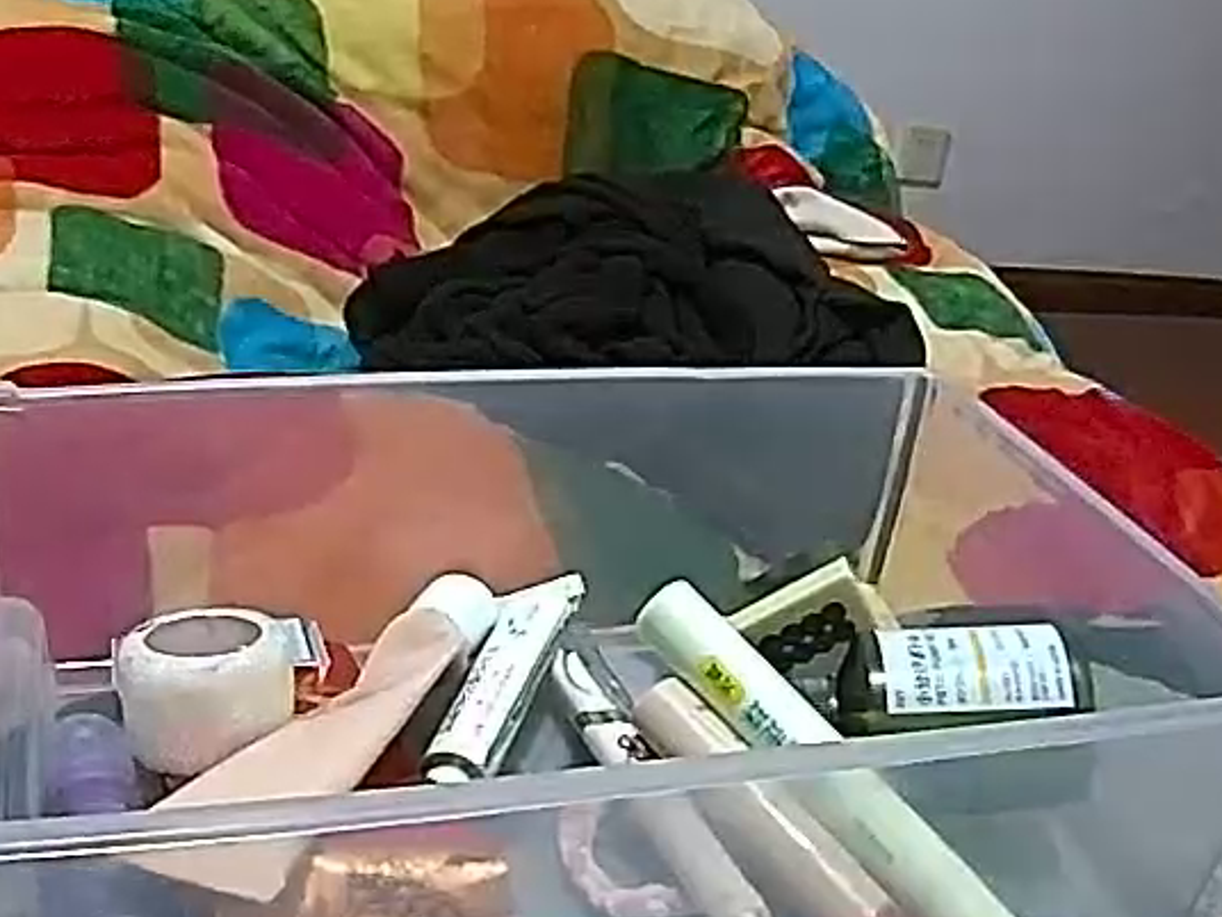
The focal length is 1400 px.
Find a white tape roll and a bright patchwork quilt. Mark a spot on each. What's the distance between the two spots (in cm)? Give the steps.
White tape roll: pixel (201, 680), depth: about 28.2 cm
Bright patchwork quilt: pixel (151, 147), depth: about 77.3 cm
Gap across the image: about 30.4 cm
Depth gap = 77.3 - 28.2 = 49.1 cm
Total distance = sqrt(gap across the image^2 + depth gap^2) = sqrt(30.4^2 + 49.1^2) = 57.7 cm
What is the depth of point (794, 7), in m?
1.803
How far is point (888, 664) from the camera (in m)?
0.287
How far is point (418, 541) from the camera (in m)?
0.346
